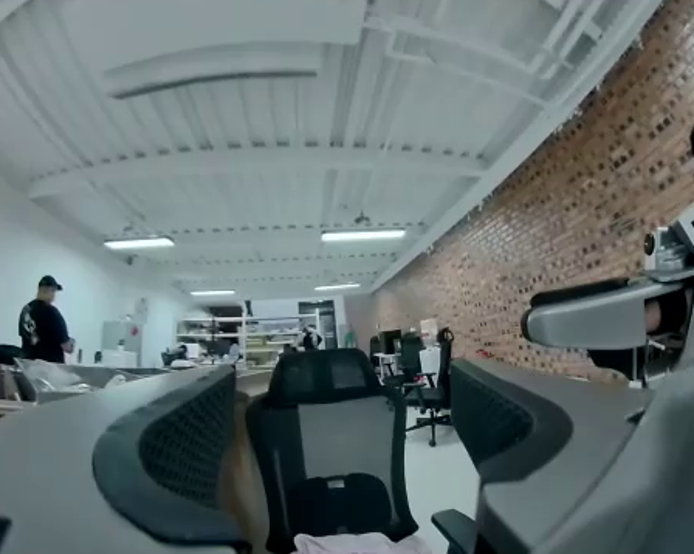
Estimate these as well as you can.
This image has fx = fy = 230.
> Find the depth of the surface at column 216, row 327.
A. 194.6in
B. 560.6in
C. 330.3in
A
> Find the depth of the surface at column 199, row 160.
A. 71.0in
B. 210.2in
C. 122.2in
A
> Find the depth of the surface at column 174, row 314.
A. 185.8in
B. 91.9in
A
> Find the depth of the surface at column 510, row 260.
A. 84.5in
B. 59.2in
A
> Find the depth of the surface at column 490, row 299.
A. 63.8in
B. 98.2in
B
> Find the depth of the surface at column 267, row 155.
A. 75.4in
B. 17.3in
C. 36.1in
A
